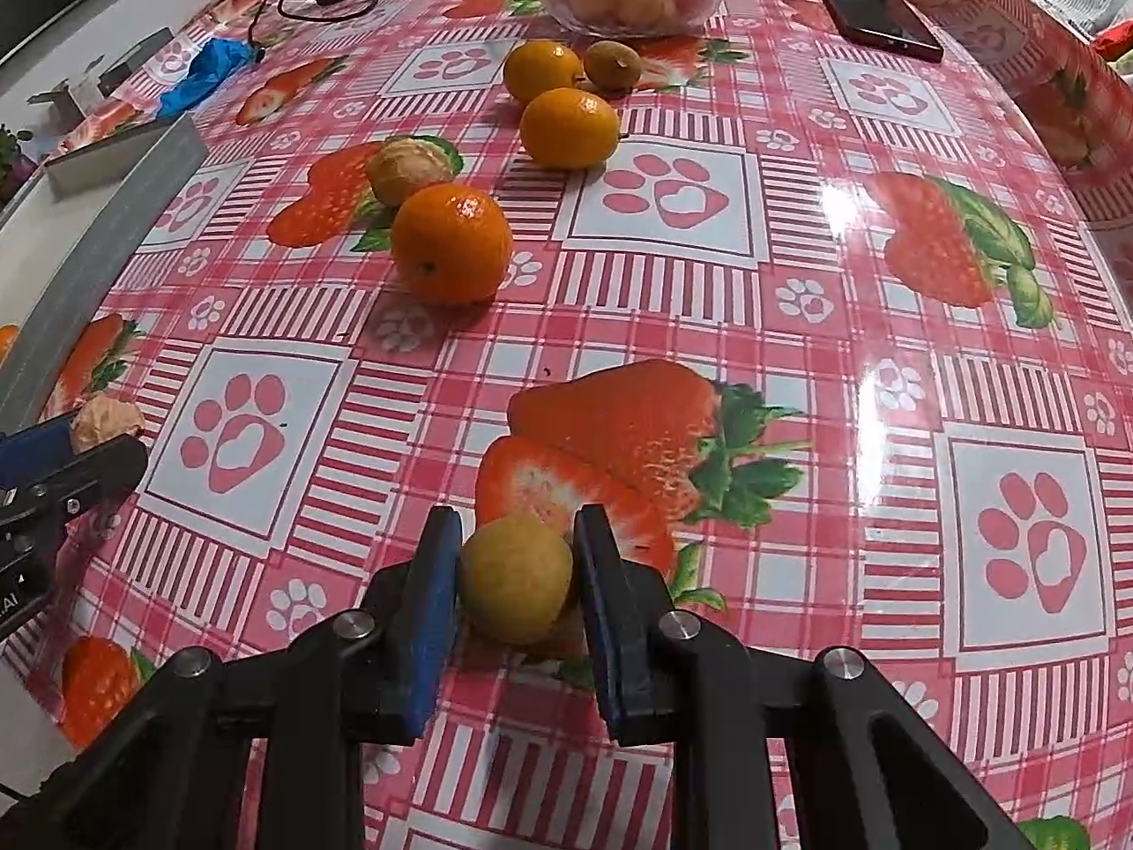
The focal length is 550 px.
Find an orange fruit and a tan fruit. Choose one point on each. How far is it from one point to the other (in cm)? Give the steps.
Orange fruit: at (450, 238), depth ≈ 14.8 cm
Tan fruit: at (513, 569), depth ≈ 10.0 cm
Offset in the image plane ≈ 7.8 cm
Depth offset = 14.8 − 10.0 = 4.8 cm
Distance = √(offset in the image plane² + depth offset²) = √(7.8² + 4.8²) = 9.2 cm
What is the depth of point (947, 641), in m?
0.092
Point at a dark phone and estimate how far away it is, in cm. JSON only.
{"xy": [871, 15], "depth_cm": 25.9}
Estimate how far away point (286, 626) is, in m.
0.124
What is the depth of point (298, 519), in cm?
14.1
